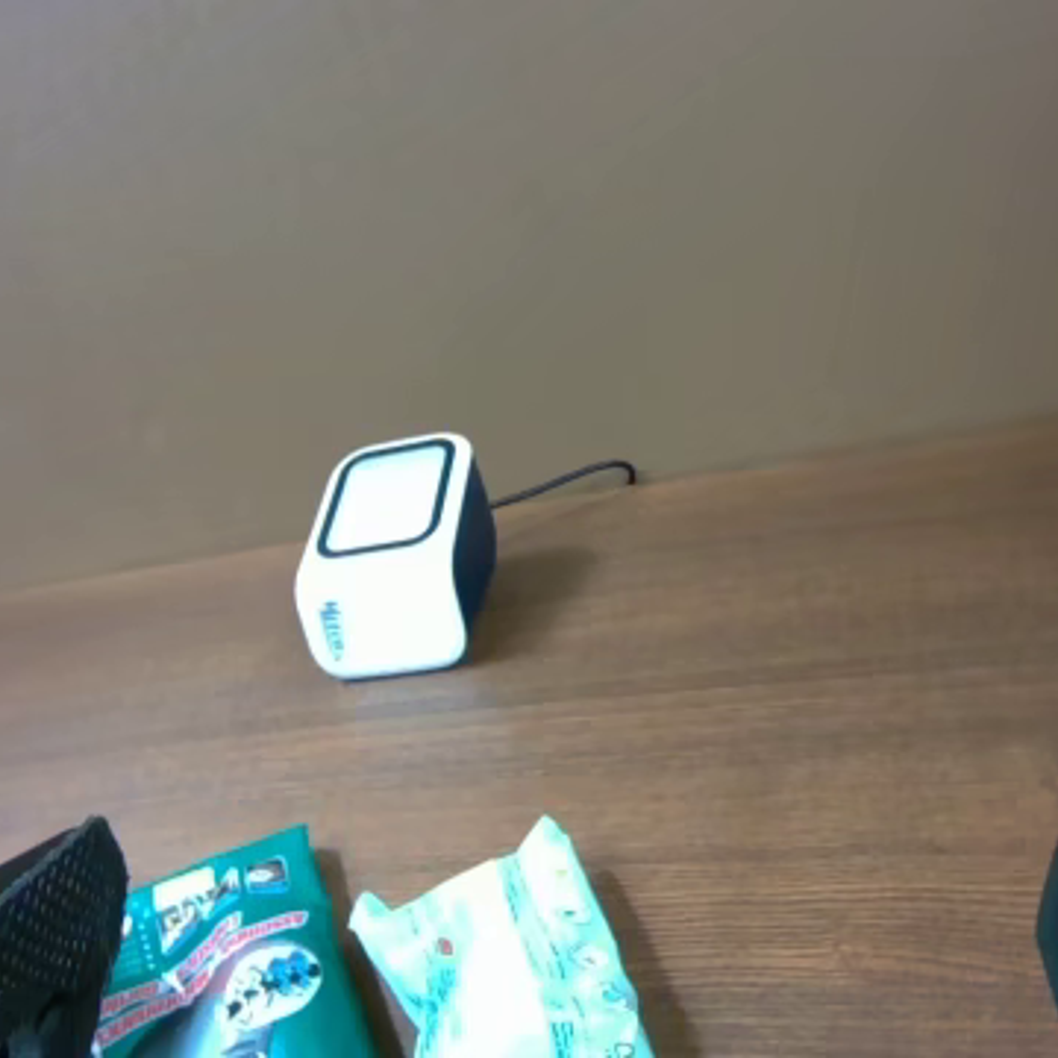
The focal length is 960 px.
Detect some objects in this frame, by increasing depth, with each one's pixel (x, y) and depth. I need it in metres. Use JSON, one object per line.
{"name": "white tissue pack", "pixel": [515, 956], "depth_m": 0.280}
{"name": "teal snack bag", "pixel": [233, 953], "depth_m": 0.323}
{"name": "white cube speaker", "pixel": [398, 562], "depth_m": 0.482}

